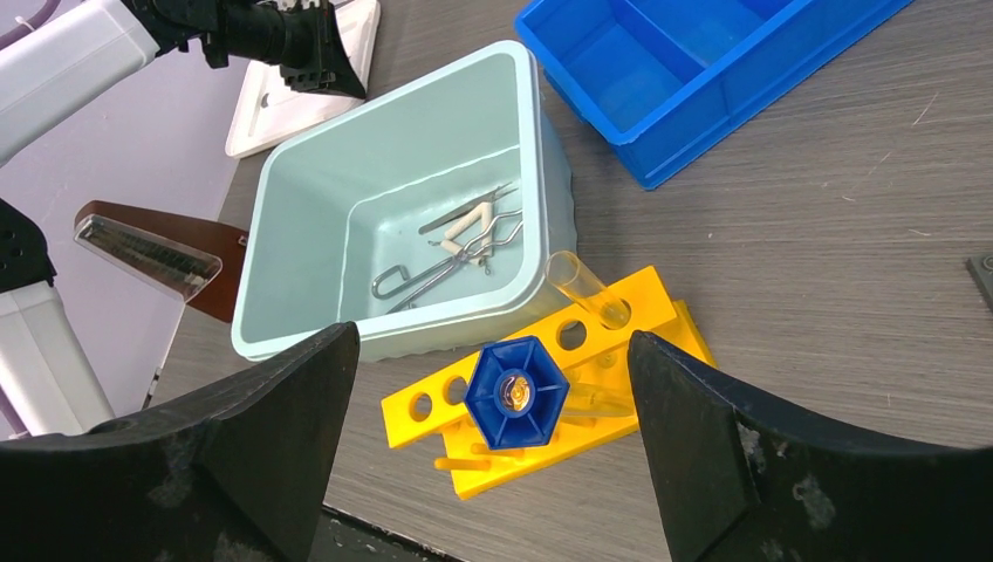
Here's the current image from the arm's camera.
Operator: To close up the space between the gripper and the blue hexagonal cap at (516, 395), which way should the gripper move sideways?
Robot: right
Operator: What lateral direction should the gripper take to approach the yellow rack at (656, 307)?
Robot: right
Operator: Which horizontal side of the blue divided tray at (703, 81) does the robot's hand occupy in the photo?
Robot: left
